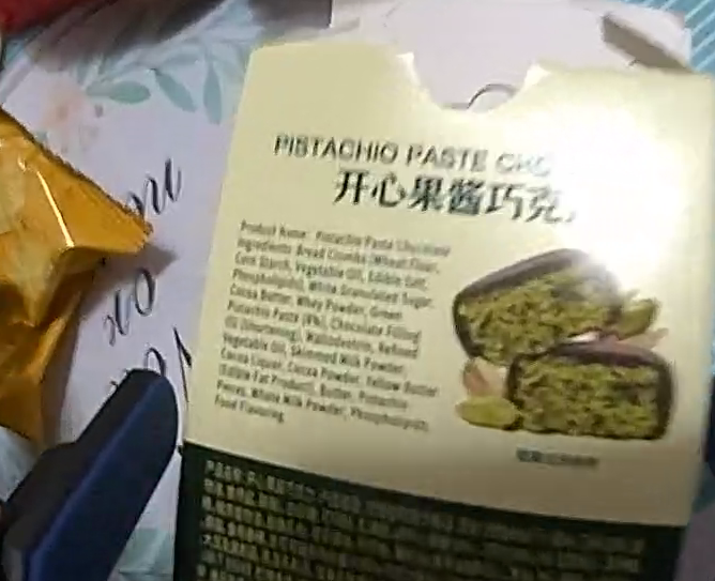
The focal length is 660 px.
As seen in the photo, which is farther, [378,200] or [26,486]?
[378,200]

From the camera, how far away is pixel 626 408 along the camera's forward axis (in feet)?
0.317

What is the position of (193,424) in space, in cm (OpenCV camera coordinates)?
(-3.1, 2.5, 11.8)

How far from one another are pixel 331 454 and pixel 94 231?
0.253ft

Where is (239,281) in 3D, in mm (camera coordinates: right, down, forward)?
(-21, -1, 118)

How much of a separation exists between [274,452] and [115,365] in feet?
0.225

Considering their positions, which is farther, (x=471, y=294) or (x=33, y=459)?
(x=33, y=459)

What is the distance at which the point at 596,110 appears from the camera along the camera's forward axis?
0.103 meters

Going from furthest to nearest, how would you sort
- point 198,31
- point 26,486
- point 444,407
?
point 198,31 > point 444,407 > point 26,486

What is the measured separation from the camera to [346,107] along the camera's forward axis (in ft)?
0.379

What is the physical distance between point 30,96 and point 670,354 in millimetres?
192

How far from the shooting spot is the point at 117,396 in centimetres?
10.7

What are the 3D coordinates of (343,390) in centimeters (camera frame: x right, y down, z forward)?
(-0.3, 1.7, 11.1)

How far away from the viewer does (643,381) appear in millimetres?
96

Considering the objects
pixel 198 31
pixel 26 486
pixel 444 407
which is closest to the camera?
pixel 26 486

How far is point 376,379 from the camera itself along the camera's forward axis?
109mm

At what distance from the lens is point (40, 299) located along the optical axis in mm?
152

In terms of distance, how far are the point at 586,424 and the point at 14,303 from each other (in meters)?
0.134

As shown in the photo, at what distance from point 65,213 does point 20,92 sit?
0.075 meters

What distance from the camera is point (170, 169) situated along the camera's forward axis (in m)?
0.163

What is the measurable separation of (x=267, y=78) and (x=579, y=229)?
0.212ft

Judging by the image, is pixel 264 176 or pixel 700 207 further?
pixel 264 176

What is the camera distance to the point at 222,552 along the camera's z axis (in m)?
0.114
